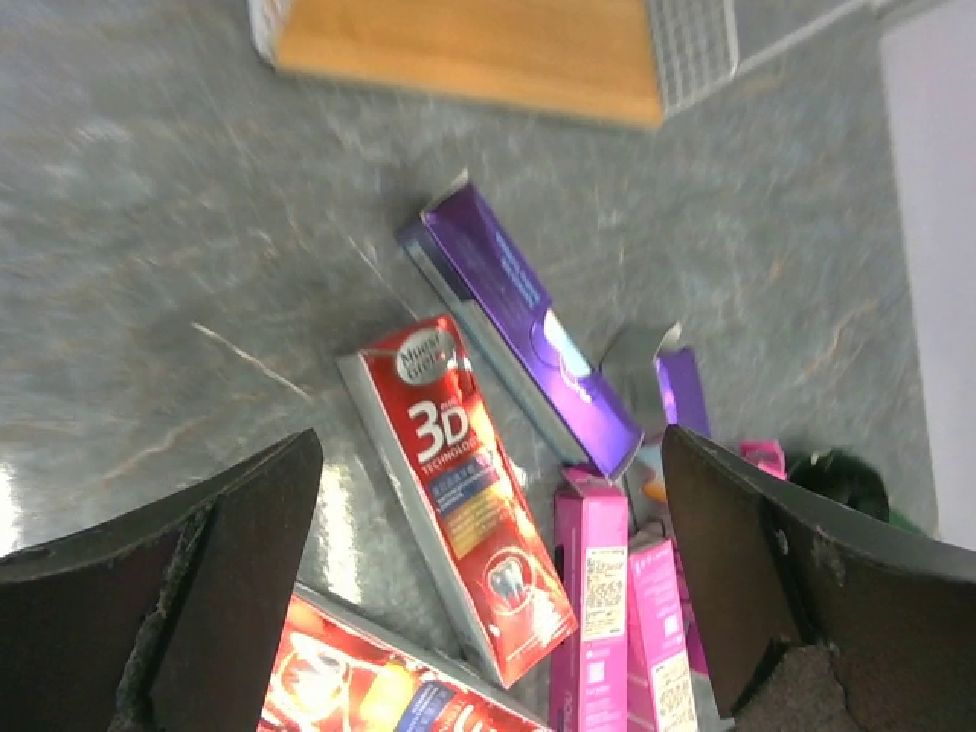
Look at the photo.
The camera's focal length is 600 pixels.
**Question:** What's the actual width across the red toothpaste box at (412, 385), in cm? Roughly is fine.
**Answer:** approx. 6 centimeters

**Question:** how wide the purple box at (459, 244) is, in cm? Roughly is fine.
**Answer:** approx. 5 centimeters

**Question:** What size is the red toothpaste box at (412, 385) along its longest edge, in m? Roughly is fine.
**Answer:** approx. 0.19 meters

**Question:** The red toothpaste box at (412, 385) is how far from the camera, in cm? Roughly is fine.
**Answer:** approx. 30 centimeters

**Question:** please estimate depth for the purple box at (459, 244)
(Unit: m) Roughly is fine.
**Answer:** approx. 0.31 meters

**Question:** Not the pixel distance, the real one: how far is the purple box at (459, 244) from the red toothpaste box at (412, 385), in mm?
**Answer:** approx. 78 millimeters

